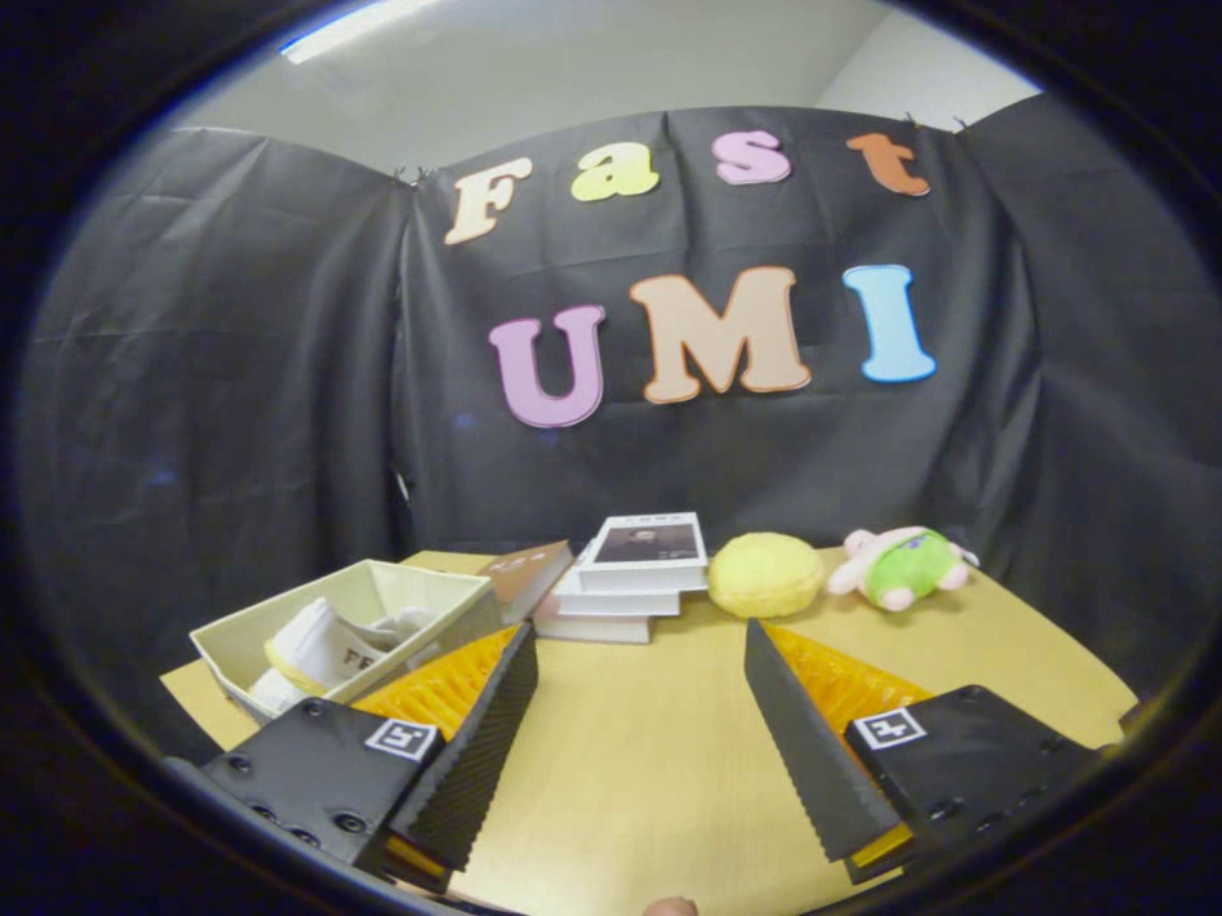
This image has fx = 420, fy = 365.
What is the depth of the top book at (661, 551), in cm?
60.7
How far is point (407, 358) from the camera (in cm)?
107.7
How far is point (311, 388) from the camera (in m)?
0.825
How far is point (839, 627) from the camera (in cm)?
48.1
